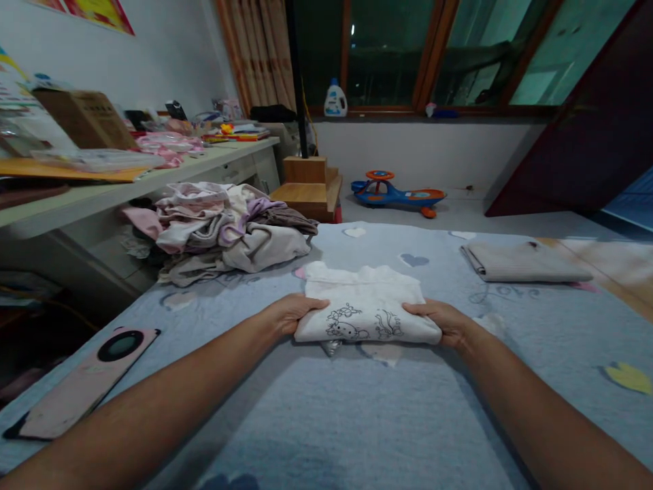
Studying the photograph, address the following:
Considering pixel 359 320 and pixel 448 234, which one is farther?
pixel 448 234

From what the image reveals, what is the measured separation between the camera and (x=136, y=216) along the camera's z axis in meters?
0.435

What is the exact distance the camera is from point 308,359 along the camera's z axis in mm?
343

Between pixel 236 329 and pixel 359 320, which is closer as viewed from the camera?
pixel 236 329

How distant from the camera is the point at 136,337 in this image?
14.88 inches

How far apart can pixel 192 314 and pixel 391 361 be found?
1.259 feet

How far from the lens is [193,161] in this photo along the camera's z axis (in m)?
0.628

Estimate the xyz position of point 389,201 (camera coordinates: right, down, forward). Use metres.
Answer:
(0.569, -0.528, 1.890)

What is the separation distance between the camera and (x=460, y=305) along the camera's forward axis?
1.448 ft

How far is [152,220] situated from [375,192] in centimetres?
194.9

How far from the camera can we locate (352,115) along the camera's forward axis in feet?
5.705

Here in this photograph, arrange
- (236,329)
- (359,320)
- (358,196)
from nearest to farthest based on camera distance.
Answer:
(236,329), (359,320), (358,196)

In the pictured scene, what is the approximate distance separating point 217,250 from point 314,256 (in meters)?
0.236

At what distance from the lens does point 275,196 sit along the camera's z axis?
859 mm

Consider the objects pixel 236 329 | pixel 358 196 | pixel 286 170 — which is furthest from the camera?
pixel 358 196

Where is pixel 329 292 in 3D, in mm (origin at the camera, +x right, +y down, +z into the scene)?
(6, 119, 406)

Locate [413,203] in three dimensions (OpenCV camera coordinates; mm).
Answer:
(775, -491, 1846)

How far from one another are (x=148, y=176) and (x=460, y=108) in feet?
7.616

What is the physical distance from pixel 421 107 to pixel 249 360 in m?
2.316

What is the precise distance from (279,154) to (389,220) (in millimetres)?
1160

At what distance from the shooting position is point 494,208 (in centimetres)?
181.7

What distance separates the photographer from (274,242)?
481mm

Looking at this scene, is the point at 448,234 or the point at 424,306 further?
the point at 448,234
